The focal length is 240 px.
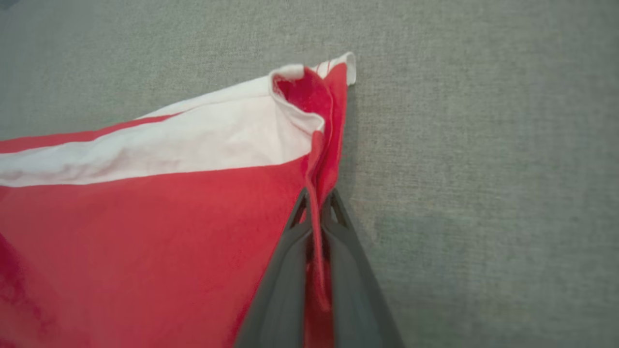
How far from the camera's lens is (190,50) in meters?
0.164

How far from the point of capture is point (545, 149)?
0.323 feet

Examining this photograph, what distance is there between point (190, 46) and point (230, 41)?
3.2 cm

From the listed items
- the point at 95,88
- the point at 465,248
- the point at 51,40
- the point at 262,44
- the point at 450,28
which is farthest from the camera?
the point at 51,40

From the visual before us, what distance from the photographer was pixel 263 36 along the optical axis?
0.149 meters

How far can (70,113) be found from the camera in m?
0.188

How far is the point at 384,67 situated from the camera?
12.4 centimetres

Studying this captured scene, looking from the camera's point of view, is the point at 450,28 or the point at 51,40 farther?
the point at 51,40

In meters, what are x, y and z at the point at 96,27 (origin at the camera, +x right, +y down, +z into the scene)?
(-0.194, -0.133, 0.208)

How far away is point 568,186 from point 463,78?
0.206 ft

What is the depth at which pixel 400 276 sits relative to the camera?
104 mm

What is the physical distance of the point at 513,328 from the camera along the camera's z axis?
91 millimetres

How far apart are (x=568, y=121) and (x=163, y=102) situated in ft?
0.719

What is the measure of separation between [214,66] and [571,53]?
0.189m

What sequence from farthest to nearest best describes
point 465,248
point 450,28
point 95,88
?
point 95,88 → point 450,28 → point 465,248

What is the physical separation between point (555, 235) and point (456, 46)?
0.311 feet

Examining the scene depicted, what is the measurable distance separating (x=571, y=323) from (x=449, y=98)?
0.337 feet

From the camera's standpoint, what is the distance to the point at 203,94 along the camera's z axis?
151 mm

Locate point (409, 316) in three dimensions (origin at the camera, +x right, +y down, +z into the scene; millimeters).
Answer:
(42, 61, 101)

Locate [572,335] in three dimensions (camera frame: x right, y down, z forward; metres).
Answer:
(0.101, 0.063, 0.086)

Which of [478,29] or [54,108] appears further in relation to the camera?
[54,108]

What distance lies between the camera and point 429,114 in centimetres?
11.3
